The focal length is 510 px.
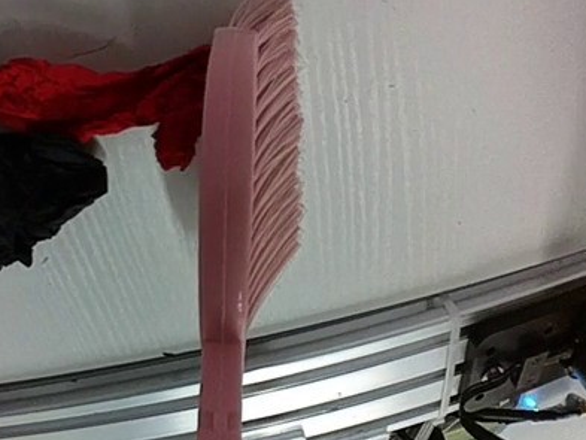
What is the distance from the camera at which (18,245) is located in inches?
6.59

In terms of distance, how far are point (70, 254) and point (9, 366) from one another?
8.0cm

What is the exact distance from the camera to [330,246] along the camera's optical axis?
226 millimetres

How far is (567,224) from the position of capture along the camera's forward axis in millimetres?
256

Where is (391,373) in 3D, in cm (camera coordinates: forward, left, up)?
(26.4, -5.4, -8.1)

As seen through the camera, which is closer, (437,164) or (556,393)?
(437,164)

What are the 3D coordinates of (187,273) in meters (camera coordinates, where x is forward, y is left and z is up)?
(0.216, 0.045, -0.023)

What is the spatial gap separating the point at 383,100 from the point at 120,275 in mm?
130

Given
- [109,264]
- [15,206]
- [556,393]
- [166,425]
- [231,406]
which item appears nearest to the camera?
[231,406]

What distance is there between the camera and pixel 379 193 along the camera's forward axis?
21.7 cm

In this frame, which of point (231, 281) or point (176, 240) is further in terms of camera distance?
point (176, 240)

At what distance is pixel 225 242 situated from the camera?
9.9cm

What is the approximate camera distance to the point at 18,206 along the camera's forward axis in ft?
0.526

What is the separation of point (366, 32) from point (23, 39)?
12.2 cm

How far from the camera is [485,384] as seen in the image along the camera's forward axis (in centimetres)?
28.7

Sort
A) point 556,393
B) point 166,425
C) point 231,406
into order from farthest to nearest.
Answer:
1. point 556,393
2. point 166,425
3. point 231,406

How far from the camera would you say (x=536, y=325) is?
273mm

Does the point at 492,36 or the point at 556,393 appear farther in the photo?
the point at 556,393

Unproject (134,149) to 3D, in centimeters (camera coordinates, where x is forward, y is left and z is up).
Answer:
(18.2, 5.8, 2.6)

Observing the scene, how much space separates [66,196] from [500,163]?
7.28 inches

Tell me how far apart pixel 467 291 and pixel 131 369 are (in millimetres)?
176

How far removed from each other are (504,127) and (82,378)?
0.233m

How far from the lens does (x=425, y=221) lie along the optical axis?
231 millimetres
